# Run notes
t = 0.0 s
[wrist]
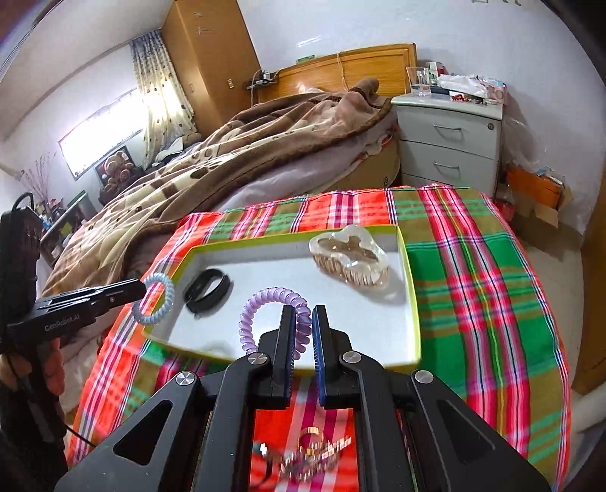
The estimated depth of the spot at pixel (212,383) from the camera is 6.4 centimetres.
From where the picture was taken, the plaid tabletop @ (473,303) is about 17.2 centimetres away.
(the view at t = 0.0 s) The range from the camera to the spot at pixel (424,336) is 17.2 centimetres.
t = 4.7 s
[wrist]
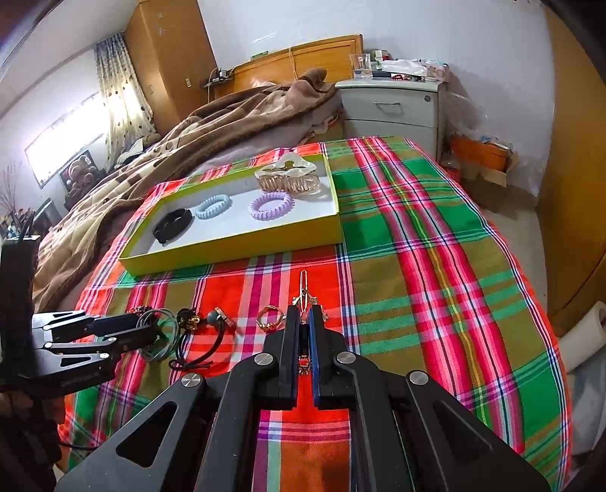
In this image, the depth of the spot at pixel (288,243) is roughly 21.4 centimetres.
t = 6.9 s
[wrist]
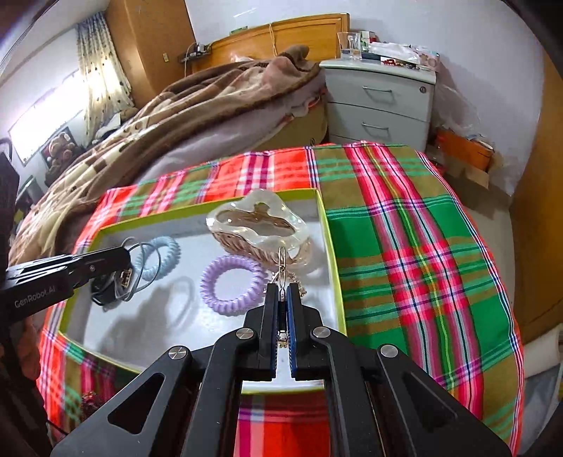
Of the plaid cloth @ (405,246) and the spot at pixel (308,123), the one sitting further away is the spot at pixel (308,123).
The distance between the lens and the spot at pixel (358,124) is 67.8 centimetres.
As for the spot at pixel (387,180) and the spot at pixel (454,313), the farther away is the spot at pixel (387,180).
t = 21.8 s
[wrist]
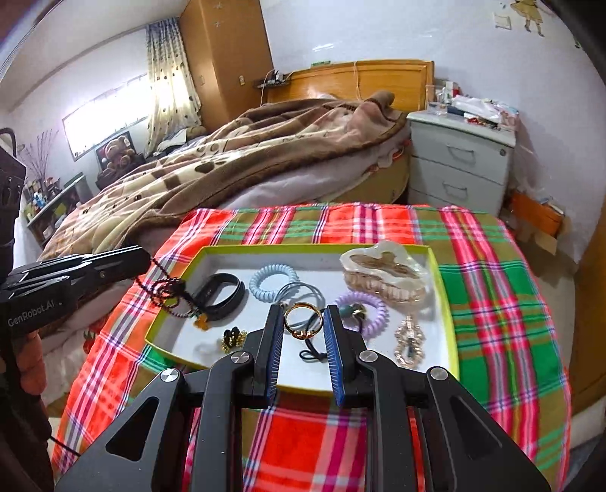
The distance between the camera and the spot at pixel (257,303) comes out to 24.3 centimetres.
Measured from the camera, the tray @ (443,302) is 17.1 centimetres away.
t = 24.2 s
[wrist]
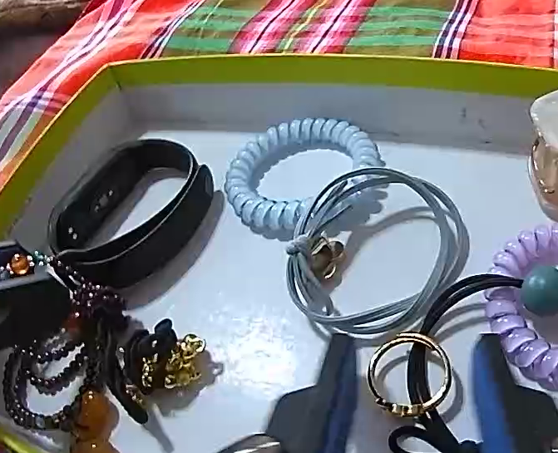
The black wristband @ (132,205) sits 19.8 centimetres from the camera.
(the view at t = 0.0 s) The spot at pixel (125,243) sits 59.2 centimetres from the camera.
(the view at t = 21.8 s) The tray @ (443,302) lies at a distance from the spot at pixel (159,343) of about 28.0 centimetres.
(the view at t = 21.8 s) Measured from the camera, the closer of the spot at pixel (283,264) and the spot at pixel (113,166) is the spot at pixel (283,264).
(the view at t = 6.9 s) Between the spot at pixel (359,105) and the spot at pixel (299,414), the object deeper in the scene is the spot at pixel (359,105).
